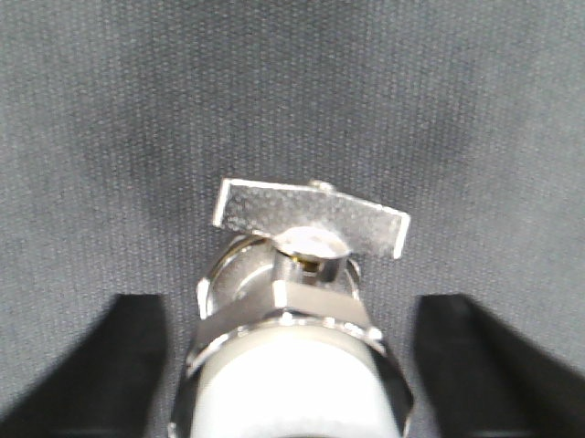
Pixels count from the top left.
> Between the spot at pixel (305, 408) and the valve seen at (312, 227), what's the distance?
About 49 millimetres.
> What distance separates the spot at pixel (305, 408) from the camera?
About 80 millimetres.
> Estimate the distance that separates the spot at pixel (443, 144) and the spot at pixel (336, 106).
About 42 millimetres.
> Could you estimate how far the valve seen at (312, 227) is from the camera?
About 118 millimetres.
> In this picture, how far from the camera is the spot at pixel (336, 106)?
About 162 millimetres.
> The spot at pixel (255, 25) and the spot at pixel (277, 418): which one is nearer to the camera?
The spot at pixel (277, 418).
